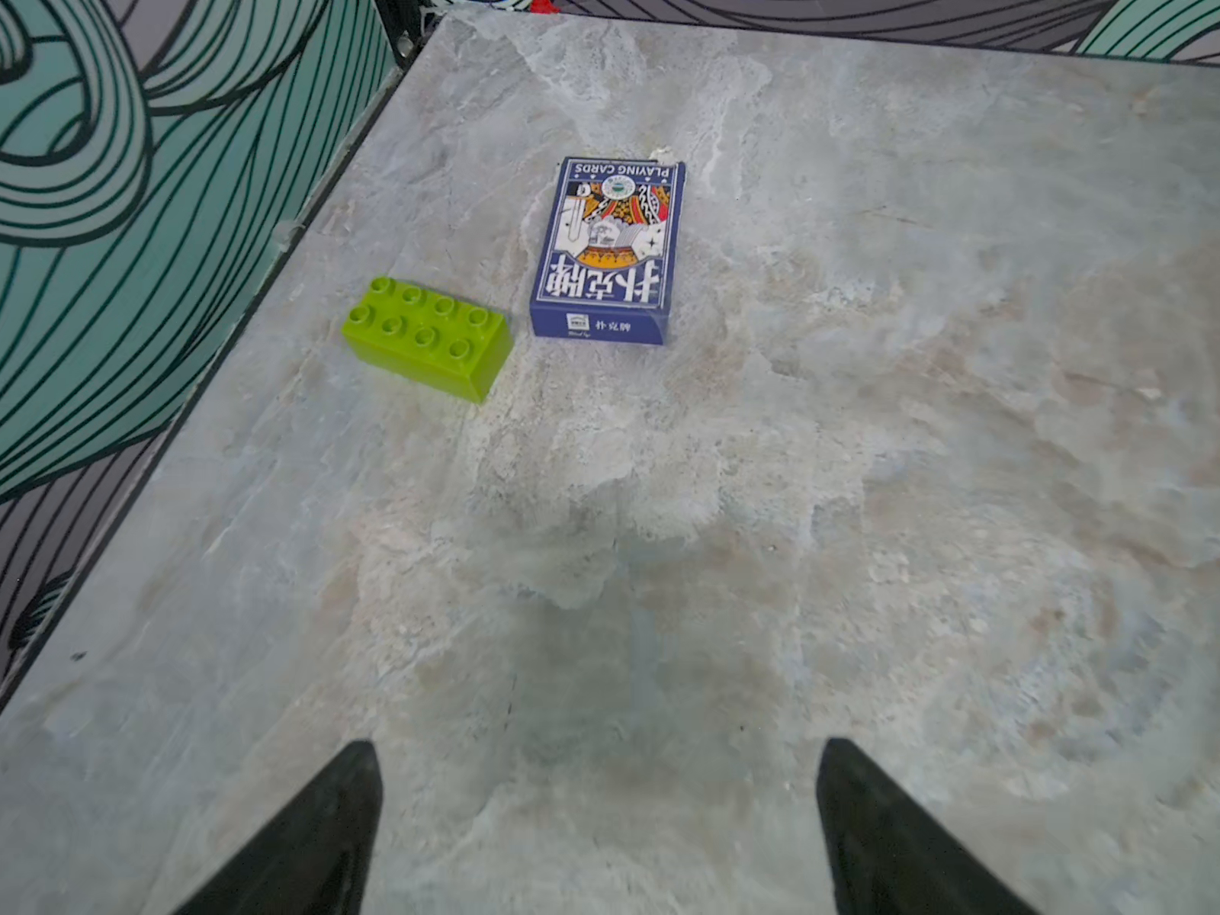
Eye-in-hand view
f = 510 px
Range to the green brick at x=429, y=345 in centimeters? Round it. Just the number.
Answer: 22
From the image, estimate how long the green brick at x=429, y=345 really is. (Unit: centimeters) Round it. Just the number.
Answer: 7
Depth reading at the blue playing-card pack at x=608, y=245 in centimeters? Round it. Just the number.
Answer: 24
